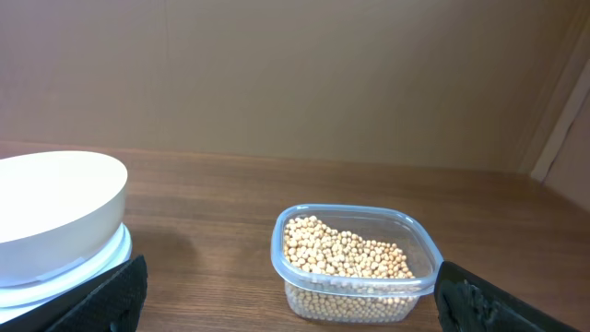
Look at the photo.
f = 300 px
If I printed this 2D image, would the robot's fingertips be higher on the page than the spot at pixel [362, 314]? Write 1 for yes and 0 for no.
1

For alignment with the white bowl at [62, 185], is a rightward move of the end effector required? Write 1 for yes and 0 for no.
0

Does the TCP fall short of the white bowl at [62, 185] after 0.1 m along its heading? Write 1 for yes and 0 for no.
1

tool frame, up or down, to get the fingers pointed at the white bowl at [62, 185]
down

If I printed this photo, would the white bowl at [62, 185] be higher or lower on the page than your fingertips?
higher

